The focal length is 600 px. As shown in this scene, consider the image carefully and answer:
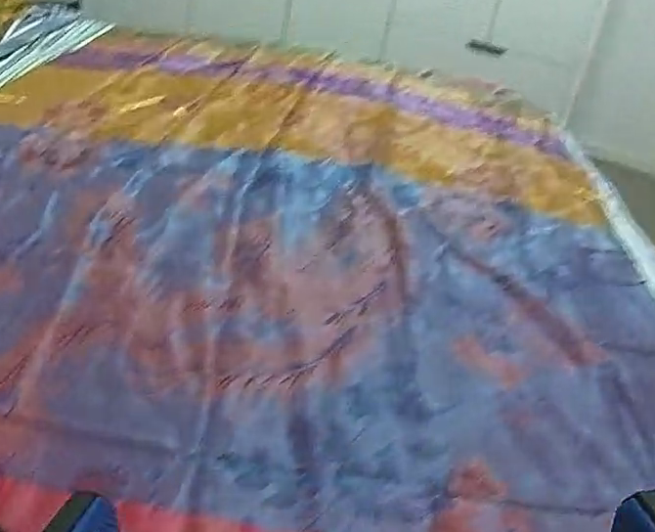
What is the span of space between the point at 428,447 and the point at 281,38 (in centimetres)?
209.3

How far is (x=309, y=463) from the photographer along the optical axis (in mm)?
498

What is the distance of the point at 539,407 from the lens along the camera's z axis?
59.1cm

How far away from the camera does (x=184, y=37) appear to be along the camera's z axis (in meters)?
1.589

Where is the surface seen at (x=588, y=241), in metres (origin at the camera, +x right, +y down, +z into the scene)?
(0.434, -0.048, 0.944)

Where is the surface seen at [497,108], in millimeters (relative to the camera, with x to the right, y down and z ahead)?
(445, -427, 1527)

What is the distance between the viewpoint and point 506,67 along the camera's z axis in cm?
229.8

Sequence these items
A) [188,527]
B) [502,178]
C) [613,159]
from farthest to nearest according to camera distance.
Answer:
[613,159] > [502,178] > [188,527]

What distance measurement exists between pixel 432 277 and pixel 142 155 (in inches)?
20.00

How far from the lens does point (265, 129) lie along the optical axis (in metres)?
1.092

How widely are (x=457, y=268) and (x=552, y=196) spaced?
0.408m

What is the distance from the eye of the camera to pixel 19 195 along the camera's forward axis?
2.556 ft

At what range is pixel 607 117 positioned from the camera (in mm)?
2718

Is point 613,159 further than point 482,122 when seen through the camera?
Yes

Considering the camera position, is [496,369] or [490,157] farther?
[490,157]

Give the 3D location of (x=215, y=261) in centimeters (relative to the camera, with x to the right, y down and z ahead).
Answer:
(-13.5, -0.6, 72.1)

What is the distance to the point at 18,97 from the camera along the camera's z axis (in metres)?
1.074

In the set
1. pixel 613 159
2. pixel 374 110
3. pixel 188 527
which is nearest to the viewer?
pixel 188 527

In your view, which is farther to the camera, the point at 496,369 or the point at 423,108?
the point at 423,108

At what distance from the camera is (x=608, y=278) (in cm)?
85.0

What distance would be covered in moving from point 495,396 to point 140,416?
1.158 feet

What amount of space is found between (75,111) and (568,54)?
1975 millimetres

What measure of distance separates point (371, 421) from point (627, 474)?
0.881ft
